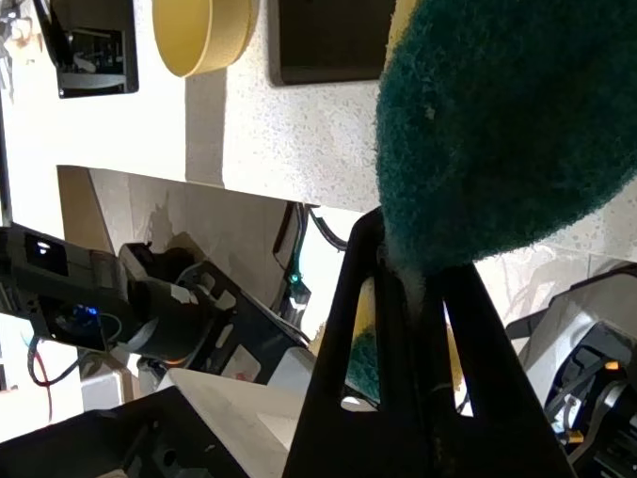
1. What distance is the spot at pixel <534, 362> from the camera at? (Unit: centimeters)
106.5 centimeters
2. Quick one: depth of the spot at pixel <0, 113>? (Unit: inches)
50.7 inches
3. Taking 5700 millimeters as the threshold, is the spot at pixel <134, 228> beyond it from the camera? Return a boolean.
False
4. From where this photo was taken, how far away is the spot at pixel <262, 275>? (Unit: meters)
2.140 meters
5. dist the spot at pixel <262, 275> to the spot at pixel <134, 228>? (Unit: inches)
43.5 inches
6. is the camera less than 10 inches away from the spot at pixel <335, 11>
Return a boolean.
False
